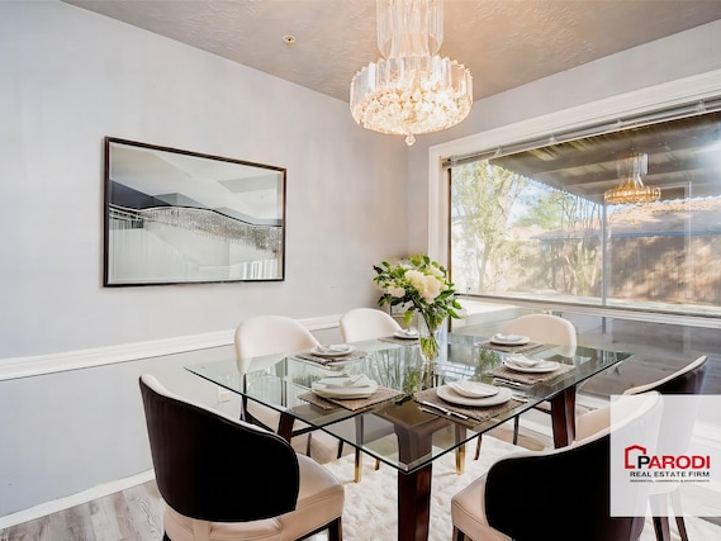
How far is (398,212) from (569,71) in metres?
1.71

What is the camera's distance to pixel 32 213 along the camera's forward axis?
1.96 m

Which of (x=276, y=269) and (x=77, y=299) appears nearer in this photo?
(x=77, y=299)

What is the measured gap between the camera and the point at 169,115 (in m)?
2.40

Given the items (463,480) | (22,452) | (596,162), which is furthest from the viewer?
(596,162)

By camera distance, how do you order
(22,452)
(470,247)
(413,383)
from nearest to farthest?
(413,383), (22,452), (470,247)

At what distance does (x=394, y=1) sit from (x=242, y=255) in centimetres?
171

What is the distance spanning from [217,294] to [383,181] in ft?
6.10

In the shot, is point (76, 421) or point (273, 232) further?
point (273, 232)

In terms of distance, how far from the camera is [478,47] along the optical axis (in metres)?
2.53

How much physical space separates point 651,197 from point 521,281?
1029mm

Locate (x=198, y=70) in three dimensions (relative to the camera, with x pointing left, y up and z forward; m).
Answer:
(1.02, 1.26, 2.52)

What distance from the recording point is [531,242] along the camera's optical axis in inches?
126

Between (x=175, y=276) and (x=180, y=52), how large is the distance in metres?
1.37

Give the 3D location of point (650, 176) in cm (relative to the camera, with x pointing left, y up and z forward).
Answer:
(-182, 59, 259)

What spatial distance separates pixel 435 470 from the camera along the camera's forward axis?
8.11ft

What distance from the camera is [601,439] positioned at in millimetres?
918

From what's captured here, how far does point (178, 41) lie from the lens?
242cm

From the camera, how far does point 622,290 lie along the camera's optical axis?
270 centimetres

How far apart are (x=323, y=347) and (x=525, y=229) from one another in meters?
1.98

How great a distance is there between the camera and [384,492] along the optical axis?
88.4 inches

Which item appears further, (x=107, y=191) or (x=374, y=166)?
(x=374, y=166)

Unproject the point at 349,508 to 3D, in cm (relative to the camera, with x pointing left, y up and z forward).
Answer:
(6, -123, 208)
